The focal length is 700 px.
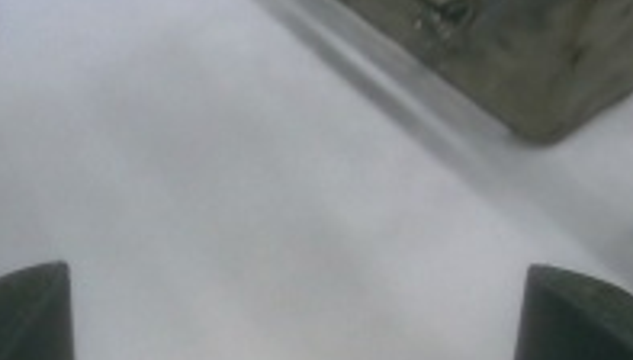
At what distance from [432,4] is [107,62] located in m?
0.144

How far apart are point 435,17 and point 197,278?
0.394ft

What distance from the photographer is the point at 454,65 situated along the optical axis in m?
0.259

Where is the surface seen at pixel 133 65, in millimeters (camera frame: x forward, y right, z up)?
(305, -80, 50)

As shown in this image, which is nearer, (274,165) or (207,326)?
(207,326)

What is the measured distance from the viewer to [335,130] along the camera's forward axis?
264 mm

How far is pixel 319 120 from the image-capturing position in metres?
0.269

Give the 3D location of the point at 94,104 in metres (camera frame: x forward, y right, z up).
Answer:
(0.292, -0.094, 0.032)

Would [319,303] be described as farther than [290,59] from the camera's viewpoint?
No

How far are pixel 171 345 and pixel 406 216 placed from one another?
0.285ft

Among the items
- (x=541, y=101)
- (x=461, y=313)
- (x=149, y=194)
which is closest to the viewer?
(x=461, y=313)

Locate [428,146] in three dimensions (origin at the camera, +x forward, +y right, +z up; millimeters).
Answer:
(253, 38, 11)

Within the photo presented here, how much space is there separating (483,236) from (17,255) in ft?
0.532

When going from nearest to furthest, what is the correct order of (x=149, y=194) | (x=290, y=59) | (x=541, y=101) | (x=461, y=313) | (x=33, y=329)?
1. (x=33, y=329)
2. (x=461, y=313)
3. (x=541, y=101)
4. (x=149, y=194)
5. (x=290, y=59)

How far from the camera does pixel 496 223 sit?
22.9 centimetres

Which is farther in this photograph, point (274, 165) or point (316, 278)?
point (274, 165)

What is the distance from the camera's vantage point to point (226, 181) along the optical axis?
0.255 m

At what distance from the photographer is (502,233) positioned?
0.226m

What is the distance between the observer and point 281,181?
0.252 meters

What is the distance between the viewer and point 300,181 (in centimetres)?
25.0

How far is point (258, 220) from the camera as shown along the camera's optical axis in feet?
0.791

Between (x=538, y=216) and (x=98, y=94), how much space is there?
18.2cm

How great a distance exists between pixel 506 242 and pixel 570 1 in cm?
7.1
